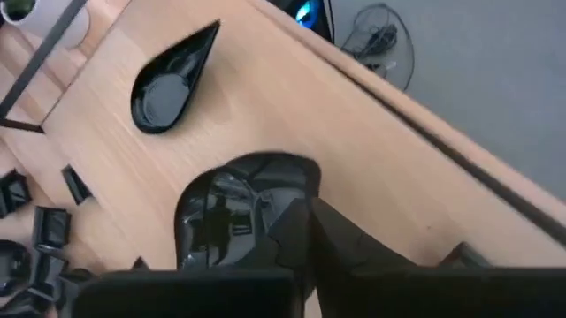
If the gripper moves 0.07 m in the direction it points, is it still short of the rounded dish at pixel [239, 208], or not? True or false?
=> false
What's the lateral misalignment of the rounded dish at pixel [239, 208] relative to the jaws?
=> Probably 3.2 cm left.
